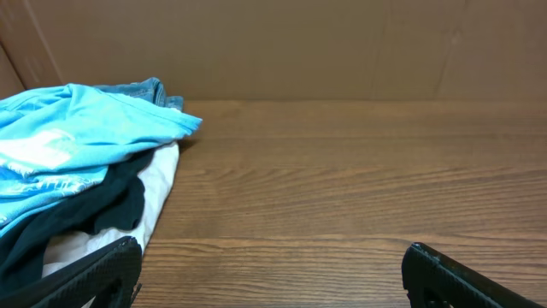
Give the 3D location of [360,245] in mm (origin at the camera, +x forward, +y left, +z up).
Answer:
(286, -88, -93)

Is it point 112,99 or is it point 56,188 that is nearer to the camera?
point 56,188

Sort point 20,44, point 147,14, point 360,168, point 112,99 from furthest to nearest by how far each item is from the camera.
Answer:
point 20,44, point 147,14, point 112,99, point 360,168

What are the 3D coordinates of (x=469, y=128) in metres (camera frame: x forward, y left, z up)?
(0.500, -0.354, 0.048)

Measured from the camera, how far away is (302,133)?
484mm

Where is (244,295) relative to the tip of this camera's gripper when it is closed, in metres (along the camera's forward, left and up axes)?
(0.146, 0.025, -0.089)

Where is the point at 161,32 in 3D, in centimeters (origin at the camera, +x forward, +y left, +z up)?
(53.1, 21.7, 23.5)

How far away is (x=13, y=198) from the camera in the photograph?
0.858 ft

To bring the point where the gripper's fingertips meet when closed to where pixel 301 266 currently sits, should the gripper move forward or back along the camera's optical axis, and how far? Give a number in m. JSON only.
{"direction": "forward", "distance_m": 0.170}

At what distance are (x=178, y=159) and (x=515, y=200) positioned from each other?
1.465 ft

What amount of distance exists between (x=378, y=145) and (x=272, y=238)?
258 mm

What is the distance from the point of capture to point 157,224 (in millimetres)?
308

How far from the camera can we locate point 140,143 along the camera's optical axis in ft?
1.205

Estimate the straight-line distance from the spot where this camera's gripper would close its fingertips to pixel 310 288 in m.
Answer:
0.177

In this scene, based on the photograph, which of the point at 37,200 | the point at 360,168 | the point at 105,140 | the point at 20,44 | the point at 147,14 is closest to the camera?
the point at 37,200

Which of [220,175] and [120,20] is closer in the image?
[220,175]

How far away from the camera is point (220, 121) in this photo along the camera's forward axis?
0.521m

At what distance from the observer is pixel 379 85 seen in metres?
0.596

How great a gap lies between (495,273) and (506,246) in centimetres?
4.4

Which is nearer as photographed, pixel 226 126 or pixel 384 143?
pixel 384 143

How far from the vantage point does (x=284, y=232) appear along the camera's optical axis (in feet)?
0.987

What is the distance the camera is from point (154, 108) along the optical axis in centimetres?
42.8

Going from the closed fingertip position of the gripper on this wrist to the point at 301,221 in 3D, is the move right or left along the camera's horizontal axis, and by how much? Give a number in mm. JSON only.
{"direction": "right", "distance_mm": 31}

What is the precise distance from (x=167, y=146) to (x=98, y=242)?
16.9 cm

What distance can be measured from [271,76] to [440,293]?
54.6 cm

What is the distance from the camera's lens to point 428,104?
0.588 m

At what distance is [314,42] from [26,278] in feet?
1.743
